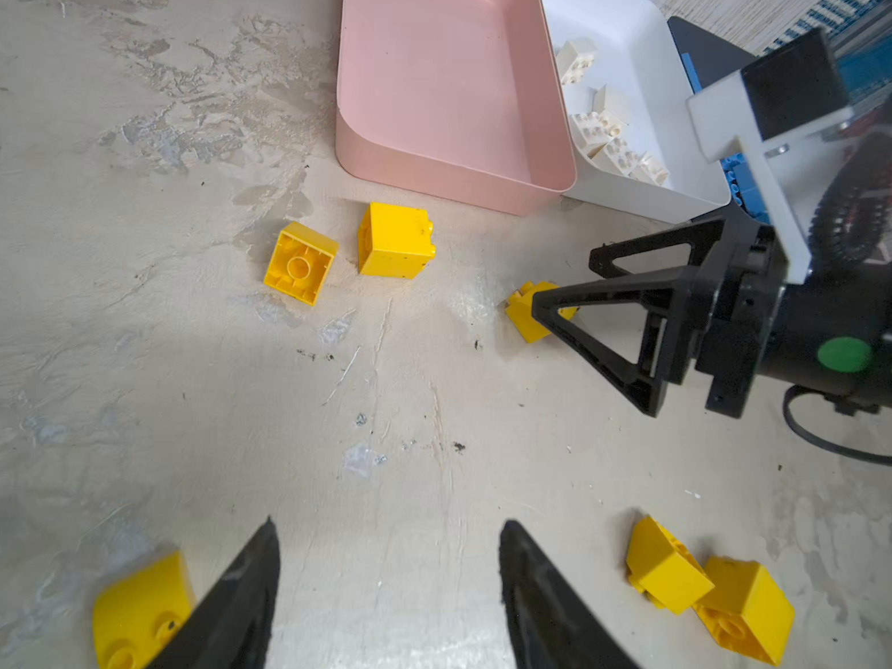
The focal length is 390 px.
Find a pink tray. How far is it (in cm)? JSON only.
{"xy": [451, 101], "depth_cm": 33.2}
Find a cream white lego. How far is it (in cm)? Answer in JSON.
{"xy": [577, 55], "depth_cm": 36.8}
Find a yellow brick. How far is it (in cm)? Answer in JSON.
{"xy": [397, 249], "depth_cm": 22.9}
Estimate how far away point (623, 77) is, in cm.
44.9
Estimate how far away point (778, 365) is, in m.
0.18
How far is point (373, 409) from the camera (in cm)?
22.5
